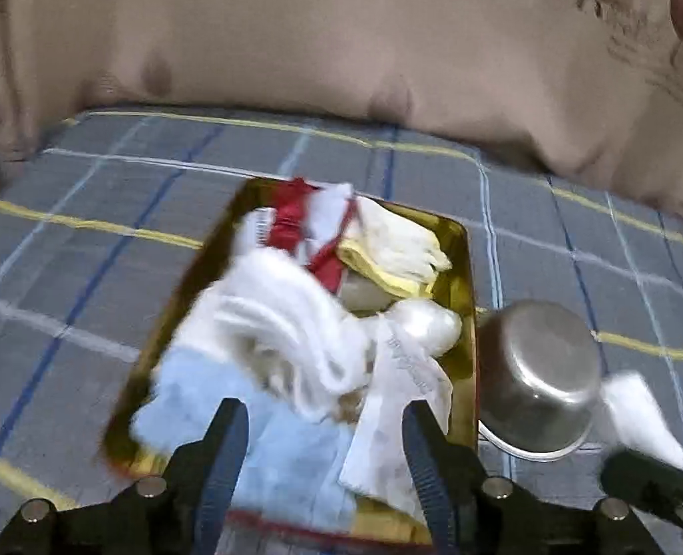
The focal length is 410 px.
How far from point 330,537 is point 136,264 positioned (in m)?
0.245

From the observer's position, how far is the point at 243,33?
0.392 m

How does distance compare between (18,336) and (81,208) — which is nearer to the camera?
(18,336)

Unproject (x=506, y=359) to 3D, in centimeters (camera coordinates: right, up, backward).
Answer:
(10.4, -5.0, -23.8)

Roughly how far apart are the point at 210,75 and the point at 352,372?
1.360 ft

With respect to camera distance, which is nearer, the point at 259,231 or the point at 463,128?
the point at 259,231

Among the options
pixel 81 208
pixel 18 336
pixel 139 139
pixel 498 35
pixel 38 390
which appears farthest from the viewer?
pixel 139 139

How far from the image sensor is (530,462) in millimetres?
227

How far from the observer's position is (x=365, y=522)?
0.190m

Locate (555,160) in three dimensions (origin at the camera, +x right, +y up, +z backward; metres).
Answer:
(0.278, 0.154, -0.464)

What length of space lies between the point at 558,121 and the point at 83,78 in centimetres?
64.3

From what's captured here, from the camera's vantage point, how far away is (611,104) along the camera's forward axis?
0.390 metres

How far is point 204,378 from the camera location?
0.162m

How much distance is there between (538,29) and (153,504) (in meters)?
0.517

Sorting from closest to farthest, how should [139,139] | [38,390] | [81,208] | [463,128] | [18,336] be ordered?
1. [38,390]
2. [18,336]
3. [81,208]
4. [139,139]
5. [463,128]

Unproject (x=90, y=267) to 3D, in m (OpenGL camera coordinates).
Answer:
(-0.200, 0.010, -0.282)

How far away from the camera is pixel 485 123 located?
0.452m

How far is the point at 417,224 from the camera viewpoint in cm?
31.3

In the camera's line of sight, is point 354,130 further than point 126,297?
Yes

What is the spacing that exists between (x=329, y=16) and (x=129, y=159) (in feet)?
0.875

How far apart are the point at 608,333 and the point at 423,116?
319 millimetres

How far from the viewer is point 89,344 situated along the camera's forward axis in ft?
0.777

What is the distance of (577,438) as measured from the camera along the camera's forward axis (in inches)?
9.41
